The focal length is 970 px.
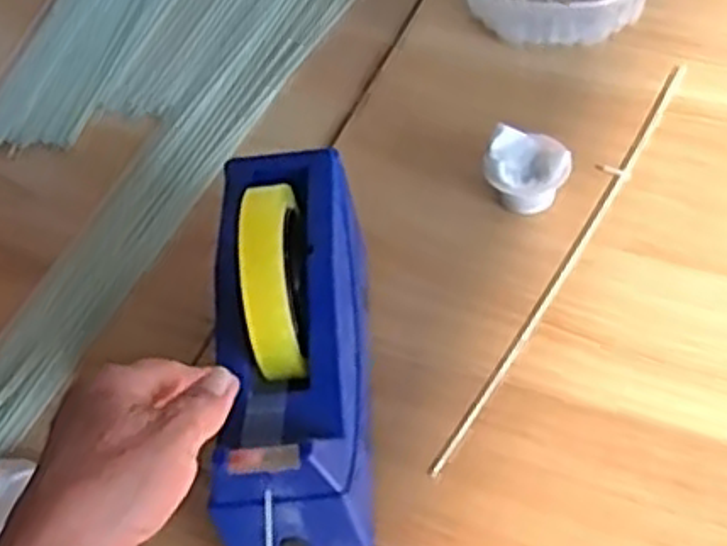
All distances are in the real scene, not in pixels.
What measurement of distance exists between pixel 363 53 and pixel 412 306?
250 millimetres

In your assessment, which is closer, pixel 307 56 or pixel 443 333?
pixel 443 333

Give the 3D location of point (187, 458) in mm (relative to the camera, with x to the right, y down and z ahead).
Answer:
(-63, 67, 357)

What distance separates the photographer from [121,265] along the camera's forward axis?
0.635 m

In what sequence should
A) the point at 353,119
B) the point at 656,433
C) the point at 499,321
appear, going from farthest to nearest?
the point at 353,119
the point at 499,321
the point at 656,433

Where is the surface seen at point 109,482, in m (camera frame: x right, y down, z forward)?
(-0.085, 0.070, 0.333)

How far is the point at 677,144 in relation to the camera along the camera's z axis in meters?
0.640

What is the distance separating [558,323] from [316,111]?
255 millimetres

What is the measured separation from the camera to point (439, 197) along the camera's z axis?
0.642m

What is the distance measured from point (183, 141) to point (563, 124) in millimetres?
271

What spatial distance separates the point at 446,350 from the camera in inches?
22.14

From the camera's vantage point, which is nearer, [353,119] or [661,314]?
[661,314]

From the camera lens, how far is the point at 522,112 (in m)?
0.681

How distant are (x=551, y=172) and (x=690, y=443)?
186 millimetres

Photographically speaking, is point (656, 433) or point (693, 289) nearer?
point (656, 433)

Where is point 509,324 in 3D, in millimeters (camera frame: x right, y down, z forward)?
(86, 30, 567)

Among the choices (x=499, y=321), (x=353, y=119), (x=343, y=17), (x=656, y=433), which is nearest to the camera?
(x=656, y=433)

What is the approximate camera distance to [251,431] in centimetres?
43.8

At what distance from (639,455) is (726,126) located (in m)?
0.261

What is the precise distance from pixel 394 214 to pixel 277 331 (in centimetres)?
19.7

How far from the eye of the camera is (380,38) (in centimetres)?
75.5

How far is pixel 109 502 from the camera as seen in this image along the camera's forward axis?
331mm

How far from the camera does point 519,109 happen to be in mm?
684
